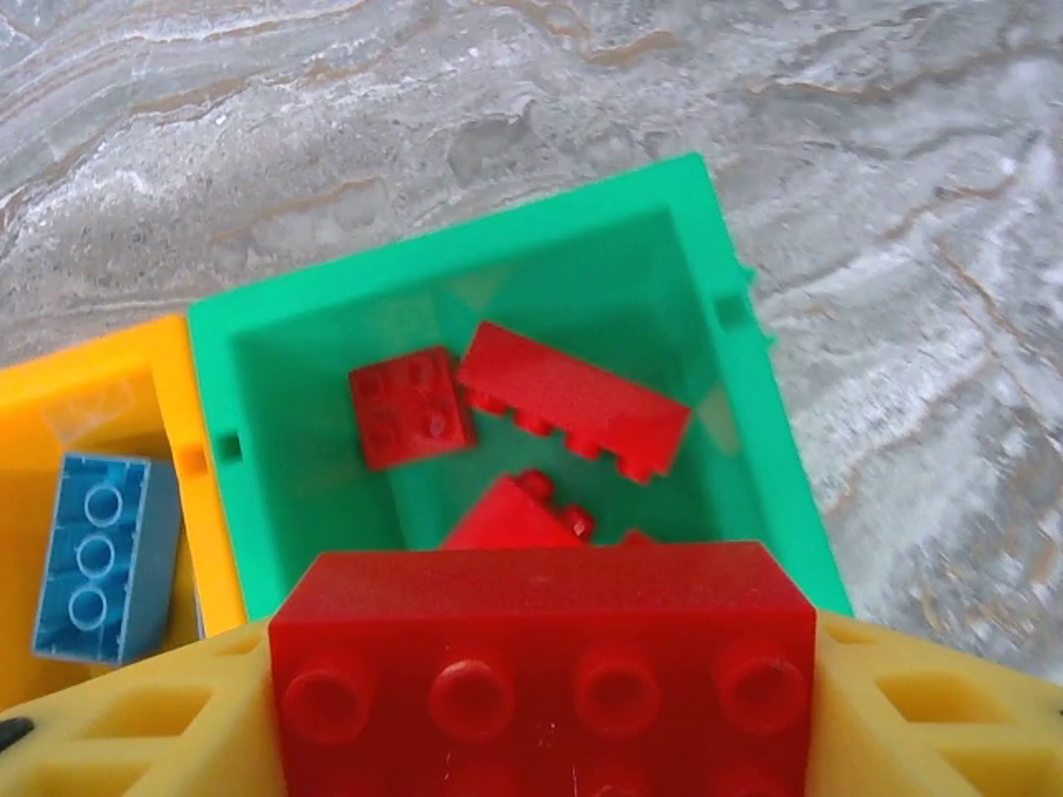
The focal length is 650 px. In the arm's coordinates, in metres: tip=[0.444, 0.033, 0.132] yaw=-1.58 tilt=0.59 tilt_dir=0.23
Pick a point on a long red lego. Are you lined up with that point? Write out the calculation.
Long red lego: at (545, 648)
Spot straight below the gripper: (541, 644)
Offset right in the image ~ 0.005 m
Offset up in the image ~ 0.006 m
Image right, in the arm's axes = (cos(yaw), sin(yaw)) = (cos(-1.58), sin(-1.58)) = (-0.009, -1.000)
Image up, in the arm's axes = (-sin(yaw), cos(yaw)) = (1.000, -0.009)
Move = offset right * image right + offset up * image up = 0.005 * (-0.009, -1.000) + 0.006 * (1.000, -0.009) = (0.006, -0.005) m
New position = tip + move = (0.444, 0.033) + (0.006, -0.005) = (0.450, 0.028) m
Distance to move = sqrt(0.006**2 + (-0.005)**2) = 0.008 m
Lined up (within 0.02 m)? 0.008 < 0.02, so yes
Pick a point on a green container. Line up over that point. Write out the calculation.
Green container: at (449, 249)
Spot straight below the gripper: (541, 644)
Offset right in the image ~ -0.024 m
Offset up in the image ~ 0.074 m
Image right, in the arm's axes = (cos(yaw), sin(yaw)) = (cos(-1.58), sin(-1.58)) = (-0.009, -1.000)
Image up, in the arm's axes = (-sin(yaw), cos(yaw)) = (1.000, -0.009)
Move = offset right * image right + offset up * image up = -0.024 * (-0.009, -1.000) + 0.074 * (1.000, -0.009) = (0.074, 0.023) m
New position = tip + move = (0.444, 0.033) + (0.074, 0.023) = (0.518, 0.056) m
Distance to move = sqrt(0.074**2 + 0.023**2) = 0.077 m
Lined up to begin with (within 0.02 m)? 0.077 >= 0.02, so no
